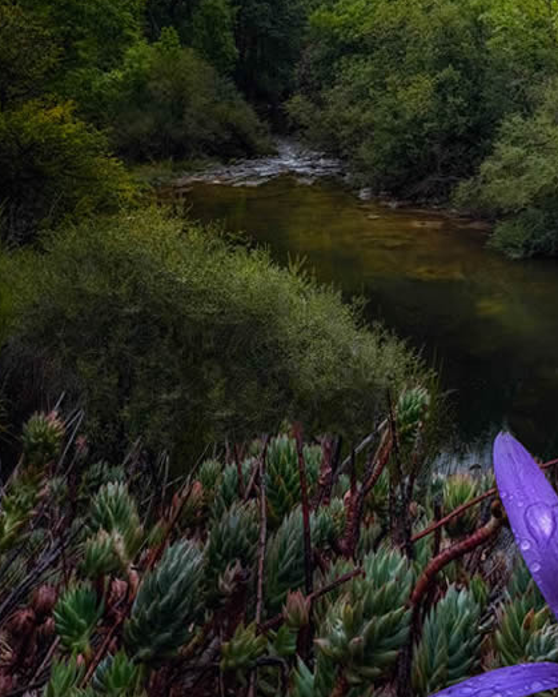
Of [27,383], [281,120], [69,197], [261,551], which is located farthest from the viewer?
[281,120]

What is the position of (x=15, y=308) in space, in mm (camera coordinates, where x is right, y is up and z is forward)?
(-2069, 343, 7311)

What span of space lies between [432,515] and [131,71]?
59.3 feet

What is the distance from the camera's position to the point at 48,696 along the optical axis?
2.75 feet

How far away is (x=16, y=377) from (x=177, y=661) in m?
6.79

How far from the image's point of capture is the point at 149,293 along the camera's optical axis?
765 cm

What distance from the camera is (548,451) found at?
9.62 m

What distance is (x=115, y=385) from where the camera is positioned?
7.44 m

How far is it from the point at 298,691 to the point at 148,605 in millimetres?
163

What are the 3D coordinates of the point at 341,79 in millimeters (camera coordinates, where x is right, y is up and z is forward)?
(1933, 8363, 26594)

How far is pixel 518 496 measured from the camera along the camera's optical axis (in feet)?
2.51

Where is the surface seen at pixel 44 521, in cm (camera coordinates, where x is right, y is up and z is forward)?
(-43, -31, 174)

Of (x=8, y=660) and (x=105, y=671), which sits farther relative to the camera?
(x=8, y=660)

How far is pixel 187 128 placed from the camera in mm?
26419

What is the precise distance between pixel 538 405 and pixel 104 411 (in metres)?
5.86

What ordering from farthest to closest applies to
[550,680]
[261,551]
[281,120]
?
[281,120], [261,551], [550,680]

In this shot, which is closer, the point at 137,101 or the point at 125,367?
the point at 125,367

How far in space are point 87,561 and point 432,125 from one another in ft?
71.8

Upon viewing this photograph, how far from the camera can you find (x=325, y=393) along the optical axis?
787 cm

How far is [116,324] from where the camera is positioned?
7.63 meters

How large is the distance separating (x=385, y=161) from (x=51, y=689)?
2278cm

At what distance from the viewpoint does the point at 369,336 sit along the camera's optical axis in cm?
874
